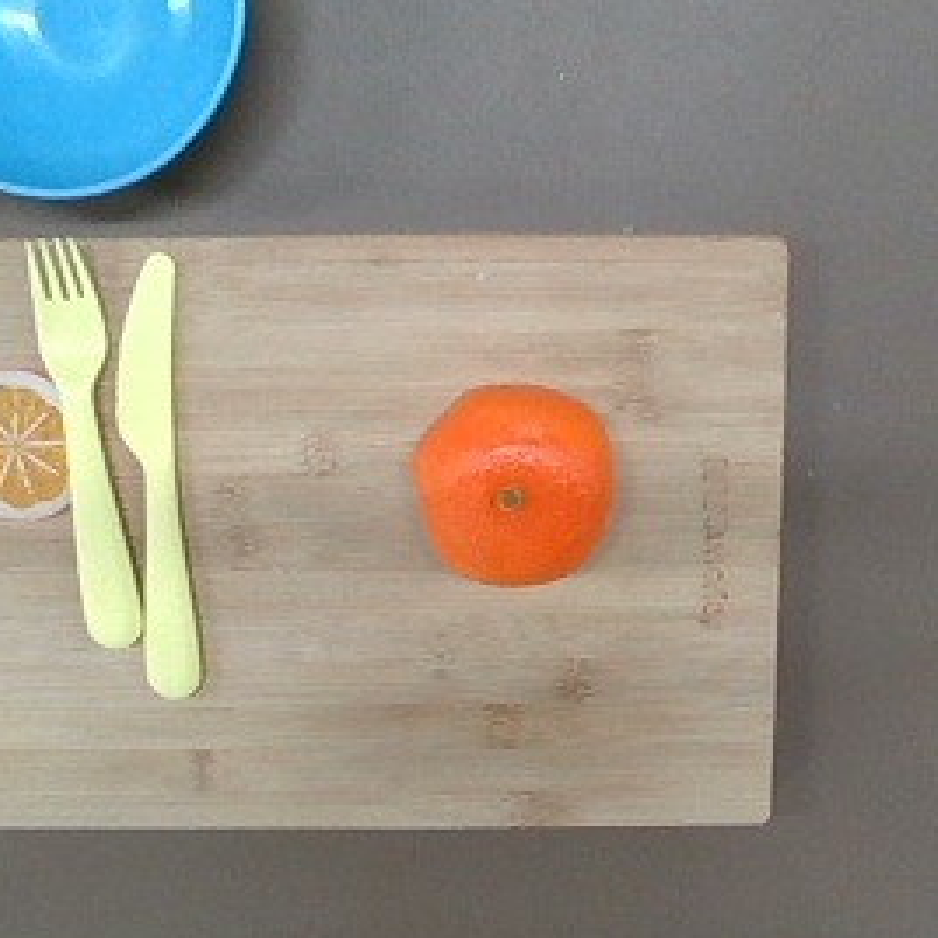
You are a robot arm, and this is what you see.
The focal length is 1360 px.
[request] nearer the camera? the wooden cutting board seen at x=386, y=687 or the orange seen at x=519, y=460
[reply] orange
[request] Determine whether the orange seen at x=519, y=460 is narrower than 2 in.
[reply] No.
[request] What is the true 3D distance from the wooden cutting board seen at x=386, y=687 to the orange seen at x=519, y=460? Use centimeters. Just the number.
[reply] 12.9
